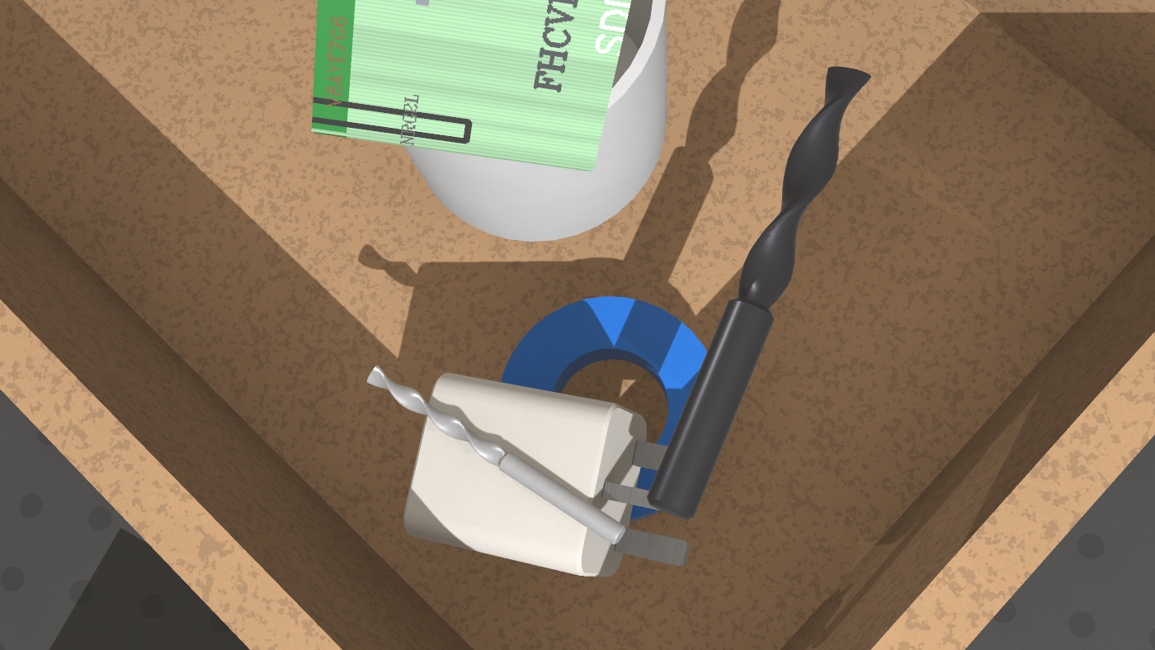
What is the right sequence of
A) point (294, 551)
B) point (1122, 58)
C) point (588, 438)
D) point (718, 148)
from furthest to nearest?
point (718, 148), point (1122, 58), point (588, 438), point (294, 551)

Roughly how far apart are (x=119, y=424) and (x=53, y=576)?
0.466 ft

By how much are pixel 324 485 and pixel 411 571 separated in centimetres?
3.5

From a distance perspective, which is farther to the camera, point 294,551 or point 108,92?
point 108,92

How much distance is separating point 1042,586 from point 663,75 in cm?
17.3

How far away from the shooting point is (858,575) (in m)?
0.333

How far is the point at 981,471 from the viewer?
0.960 ft

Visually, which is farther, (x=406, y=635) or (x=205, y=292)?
(x=205, y=292)

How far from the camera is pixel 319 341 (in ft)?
1.232

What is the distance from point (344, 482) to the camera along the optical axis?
368 millimetres

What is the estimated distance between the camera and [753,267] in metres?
0.303

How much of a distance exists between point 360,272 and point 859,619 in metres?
0.180

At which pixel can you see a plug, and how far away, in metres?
(553, 446), 0.305 metres

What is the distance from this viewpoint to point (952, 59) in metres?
0.378

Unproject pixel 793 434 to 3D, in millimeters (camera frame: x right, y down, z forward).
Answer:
(61, 31, 361)

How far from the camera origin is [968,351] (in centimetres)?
36.2

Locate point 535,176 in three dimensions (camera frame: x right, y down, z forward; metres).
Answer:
(-0.010, -0.037, 0.315)

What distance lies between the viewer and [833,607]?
0.325 metres
